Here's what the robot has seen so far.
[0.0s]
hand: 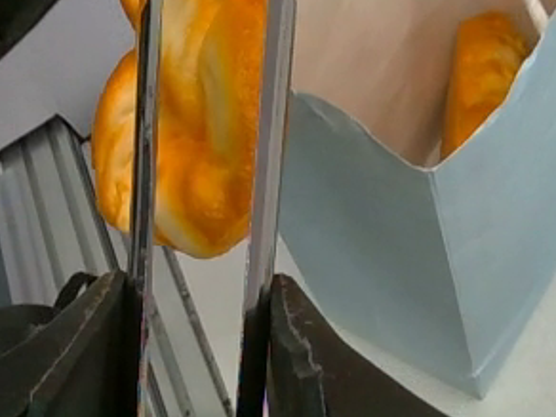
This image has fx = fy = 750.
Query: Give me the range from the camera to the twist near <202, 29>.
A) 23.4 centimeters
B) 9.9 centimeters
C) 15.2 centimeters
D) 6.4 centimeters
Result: C
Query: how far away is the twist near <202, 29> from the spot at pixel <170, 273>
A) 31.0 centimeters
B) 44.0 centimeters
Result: B
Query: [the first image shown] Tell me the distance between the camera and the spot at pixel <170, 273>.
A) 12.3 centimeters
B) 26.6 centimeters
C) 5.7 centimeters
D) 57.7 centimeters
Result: D
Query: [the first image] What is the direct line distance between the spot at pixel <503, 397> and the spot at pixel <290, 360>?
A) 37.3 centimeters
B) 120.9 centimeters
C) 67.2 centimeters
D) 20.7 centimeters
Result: A
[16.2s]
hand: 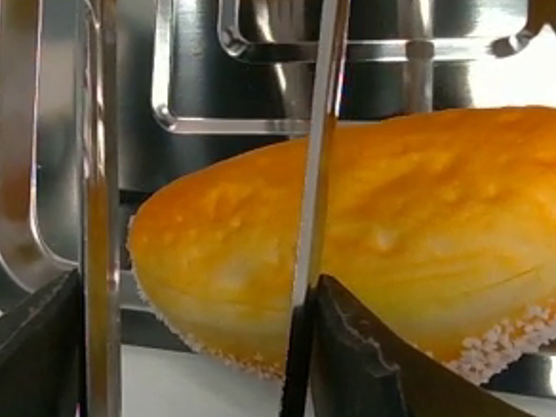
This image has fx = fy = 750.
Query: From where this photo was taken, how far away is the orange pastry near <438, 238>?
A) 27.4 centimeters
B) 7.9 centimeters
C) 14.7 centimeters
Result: C
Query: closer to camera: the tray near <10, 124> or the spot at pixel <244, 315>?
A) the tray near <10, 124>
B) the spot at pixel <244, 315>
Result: B
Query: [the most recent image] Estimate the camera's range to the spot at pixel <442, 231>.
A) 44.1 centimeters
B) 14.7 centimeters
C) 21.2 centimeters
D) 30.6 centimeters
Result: B
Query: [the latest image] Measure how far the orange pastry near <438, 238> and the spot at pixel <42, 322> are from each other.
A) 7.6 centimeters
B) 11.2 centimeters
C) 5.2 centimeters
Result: A
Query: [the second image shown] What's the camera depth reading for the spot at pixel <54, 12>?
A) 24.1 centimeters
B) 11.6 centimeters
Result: A
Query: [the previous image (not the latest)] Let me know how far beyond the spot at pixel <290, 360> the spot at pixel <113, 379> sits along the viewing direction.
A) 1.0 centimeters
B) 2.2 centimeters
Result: B
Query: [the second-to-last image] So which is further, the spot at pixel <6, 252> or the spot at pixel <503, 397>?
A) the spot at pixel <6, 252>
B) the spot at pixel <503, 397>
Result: A
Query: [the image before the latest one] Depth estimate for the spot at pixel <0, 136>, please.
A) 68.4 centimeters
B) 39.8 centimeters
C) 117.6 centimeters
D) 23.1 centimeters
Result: A
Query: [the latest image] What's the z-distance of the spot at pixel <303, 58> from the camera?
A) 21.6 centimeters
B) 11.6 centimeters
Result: A
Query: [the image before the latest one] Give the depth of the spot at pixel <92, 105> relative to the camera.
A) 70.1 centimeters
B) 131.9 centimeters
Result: A
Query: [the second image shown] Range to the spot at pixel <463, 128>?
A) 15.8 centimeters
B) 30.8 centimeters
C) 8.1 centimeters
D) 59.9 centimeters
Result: A
